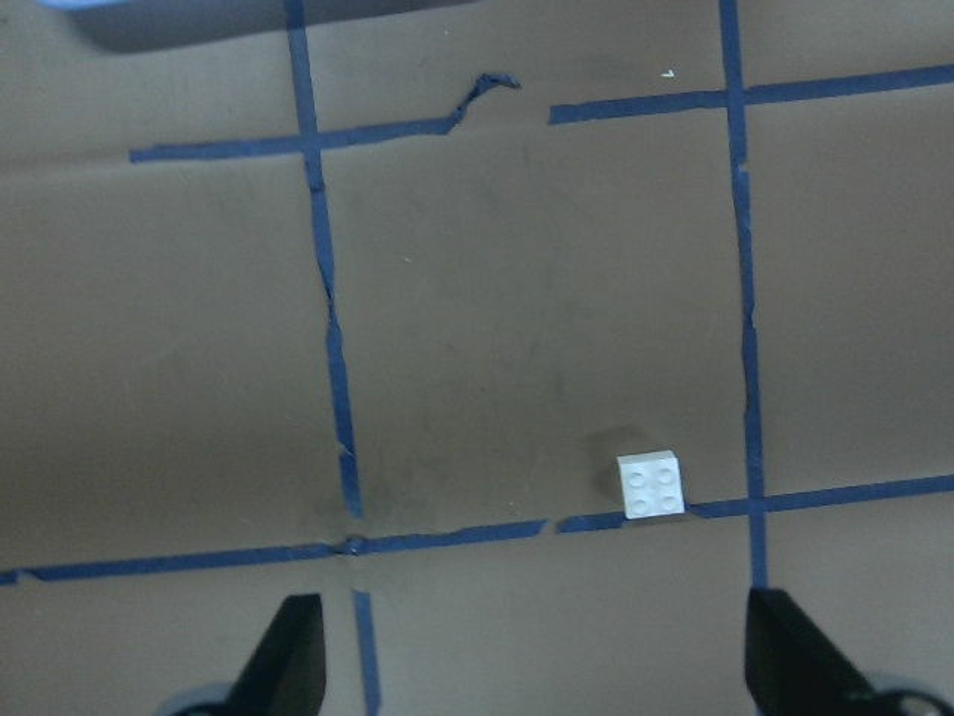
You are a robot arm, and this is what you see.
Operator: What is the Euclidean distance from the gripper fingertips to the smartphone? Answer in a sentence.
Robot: I don't see any smartphone in this image.
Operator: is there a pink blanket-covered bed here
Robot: Nope
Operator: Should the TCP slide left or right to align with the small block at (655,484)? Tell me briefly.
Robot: Going by the photo, right.
